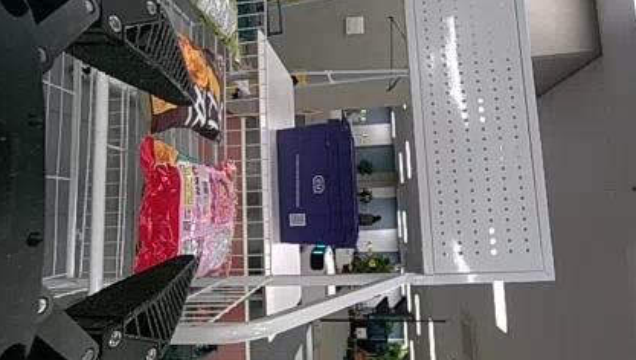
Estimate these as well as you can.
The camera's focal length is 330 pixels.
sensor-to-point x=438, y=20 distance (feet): 1.8
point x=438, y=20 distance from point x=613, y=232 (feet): 7.2
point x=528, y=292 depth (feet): 9.9
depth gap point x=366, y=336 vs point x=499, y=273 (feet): 25.5
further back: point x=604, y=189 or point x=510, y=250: point x=604, y=189
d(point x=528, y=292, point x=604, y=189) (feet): 4.6
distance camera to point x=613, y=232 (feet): 6.4
